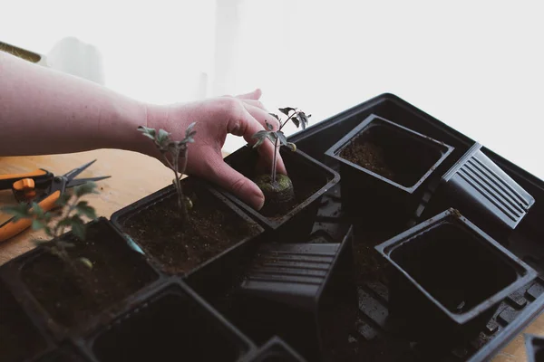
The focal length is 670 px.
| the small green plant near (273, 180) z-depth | 21.4 inches |
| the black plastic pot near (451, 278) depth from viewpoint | 19.9 inches |
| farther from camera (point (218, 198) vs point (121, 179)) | Point (121, 179) |
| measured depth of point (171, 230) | 19.4 inches |
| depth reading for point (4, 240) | 21.4 inches |
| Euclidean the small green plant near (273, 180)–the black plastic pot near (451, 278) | 6.2 inches |
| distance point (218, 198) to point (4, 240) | 7.1 inches |
